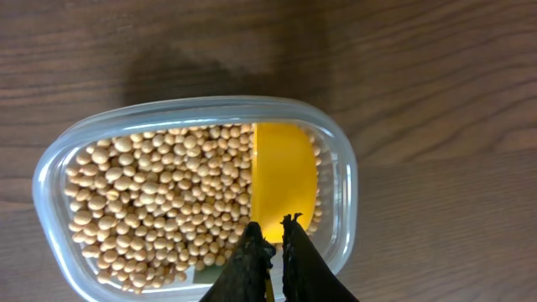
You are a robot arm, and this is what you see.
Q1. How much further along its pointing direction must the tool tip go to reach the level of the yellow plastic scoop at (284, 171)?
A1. 6.4cm

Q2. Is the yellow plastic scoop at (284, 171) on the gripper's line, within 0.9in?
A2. yep

